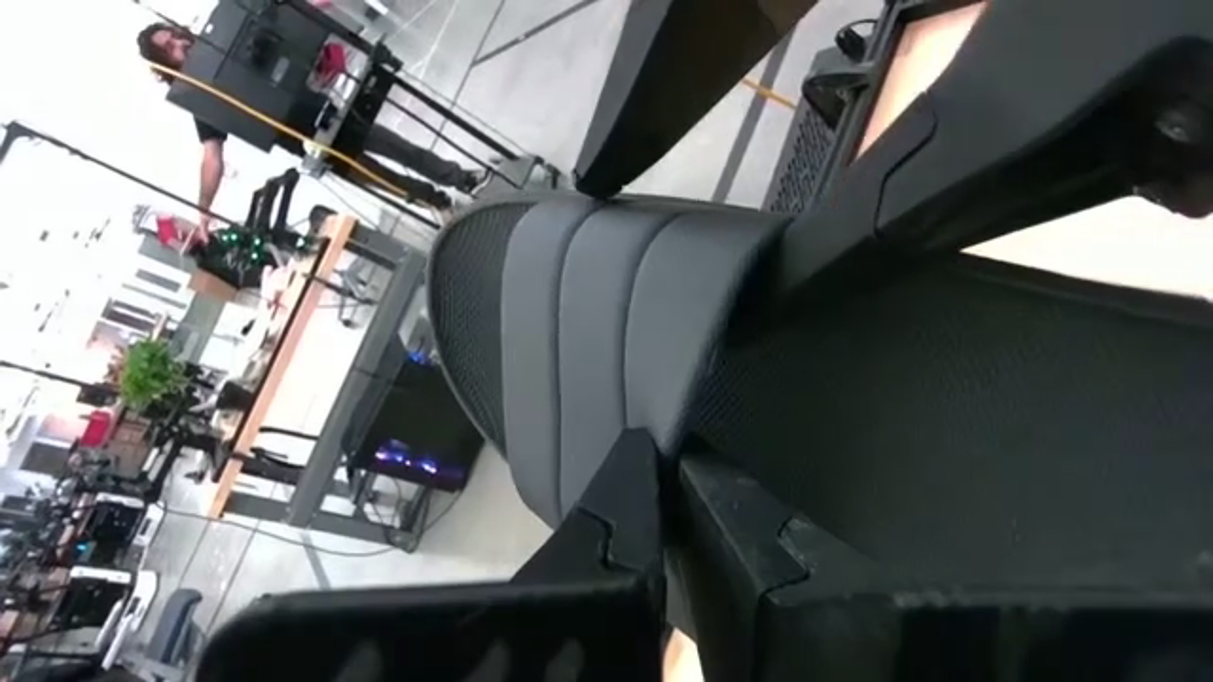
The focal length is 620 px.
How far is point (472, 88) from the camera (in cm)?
433.2
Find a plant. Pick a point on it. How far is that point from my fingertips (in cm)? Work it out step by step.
Where the fingertips would meet: at (668, 453), depth: about 11.0 cm
Plant: at (154, 372), depth: about 219.2 cm
Forward = object depth - fingertip depth = 219.2 - 11.0 = 208.2 cm
Right of the fingertips: about -166.1 cm
Down from the fingertips: about 7.4 cm
Distance = sqrt(forward^2 + right^2 + down^2) = sqrt(208.2^2 + (-166.1)^2 + 7.4^2) = 266.4 cm
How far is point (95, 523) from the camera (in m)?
4.08
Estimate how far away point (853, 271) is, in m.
0.10
